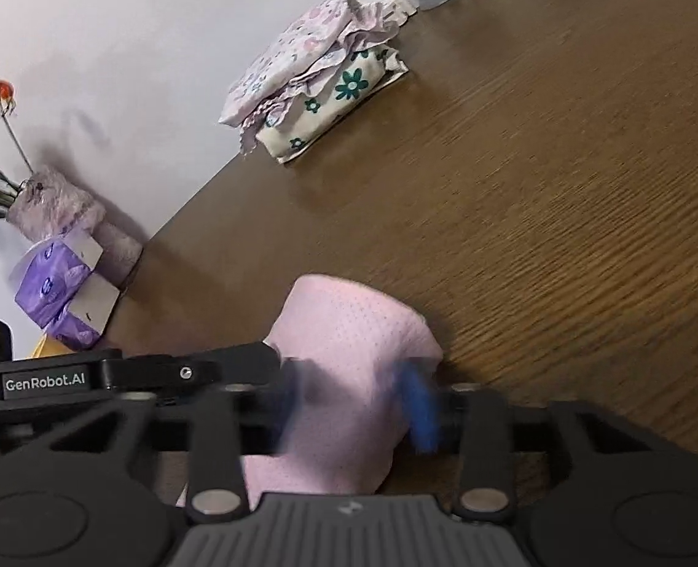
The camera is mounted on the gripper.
The distance from the camera to the spot at column 215, row 149 is 27.2 inches.
The distance from the camera to the spot at column 316, row 214 is 13.8 inches.
The distance from the camera to the spot at column 567, row 290 is 6.4 inches.
The distance from the camera to the spot at column 423, row 42 is 17.0 inches.
The distance from the camera to the spot at column 685, row 249 is 5.2 inches.
